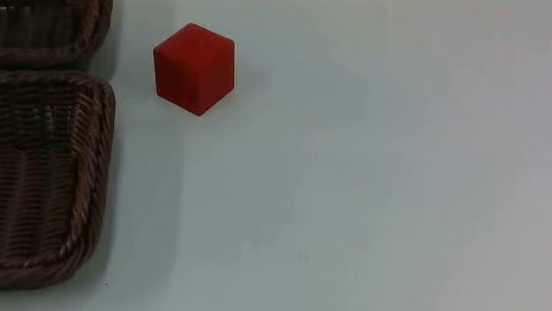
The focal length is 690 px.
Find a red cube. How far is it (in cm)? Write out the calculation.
Pixel: (194, 61)
Opposite edges: (193, 24), (193, 112)
Span in the image = 112 - 24 = 88 px
Real span: about 7.4 cm
Depth = focal length * real span / span in the image = 690 * 7.4 / 88 = 58.0 cm
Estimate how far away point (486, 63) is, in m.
0.628
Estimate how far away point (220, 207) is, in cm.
52.5
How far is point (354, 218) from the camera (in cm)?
51.4
